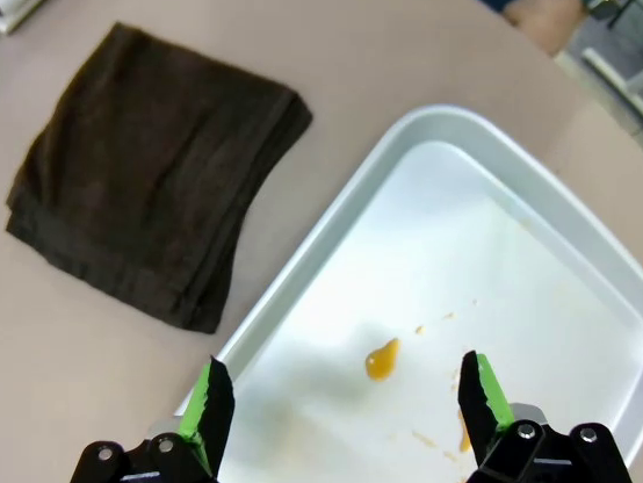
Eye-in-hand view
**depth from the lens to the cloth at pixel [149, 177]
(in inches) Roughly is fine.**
9 in.

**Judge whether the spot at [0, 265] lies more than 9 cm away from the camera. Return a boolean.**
True

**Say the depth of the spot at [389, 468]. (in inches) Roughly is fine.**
9 in.

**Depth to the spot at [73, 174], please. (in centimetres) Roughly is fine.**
23 cm.

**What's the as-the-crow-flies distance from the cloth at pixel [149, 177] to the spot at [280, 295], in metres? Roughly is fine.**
0.11 m.

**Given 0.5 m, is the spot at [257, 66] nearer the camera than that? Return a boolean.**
True

